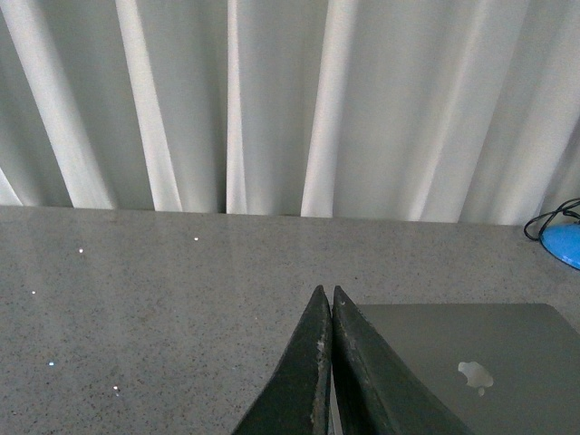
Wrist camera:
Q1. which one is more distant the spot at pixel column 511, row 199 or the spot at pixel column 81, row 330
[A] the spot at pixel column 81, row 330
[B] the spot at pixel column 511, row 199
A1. B

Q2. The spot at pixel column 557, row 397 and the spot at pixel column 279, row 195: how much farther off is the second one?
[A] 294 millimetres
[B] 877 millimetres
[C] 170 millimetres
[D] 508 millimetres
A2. A

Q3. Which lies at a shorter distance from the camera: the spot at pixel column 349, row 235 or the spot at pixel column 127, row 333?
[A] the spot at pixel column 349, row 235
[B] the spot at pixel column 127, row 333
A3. B

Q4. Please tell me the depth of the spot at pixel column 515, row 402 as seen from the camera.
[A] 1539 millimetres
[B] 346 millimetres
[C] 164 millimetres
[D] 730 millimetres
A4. B

